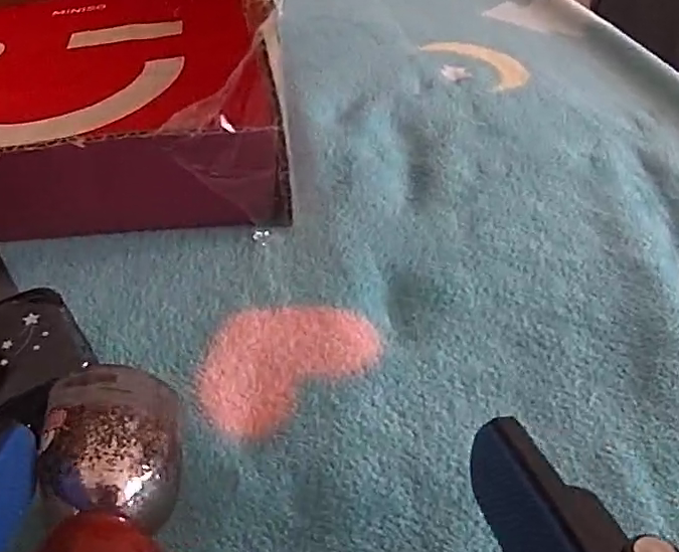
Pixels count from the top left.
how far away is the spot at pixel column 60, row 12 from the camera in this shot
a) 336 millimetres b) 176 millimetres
a
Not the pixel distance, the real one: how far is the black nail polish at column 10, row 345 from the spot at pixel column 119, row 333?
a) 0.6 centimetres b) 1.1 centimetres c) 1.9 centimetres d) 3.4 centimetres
d
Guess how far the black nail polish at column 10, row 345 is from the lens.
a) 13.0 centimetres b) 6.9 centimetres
a
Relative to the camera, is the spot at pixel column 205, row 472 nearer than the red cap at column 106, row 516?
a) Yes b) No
b
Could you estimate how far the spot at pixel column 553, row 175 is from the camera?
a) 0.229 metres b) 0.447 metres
a
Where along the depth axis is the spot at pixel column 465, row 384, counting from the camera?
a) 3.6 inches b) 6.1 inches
b
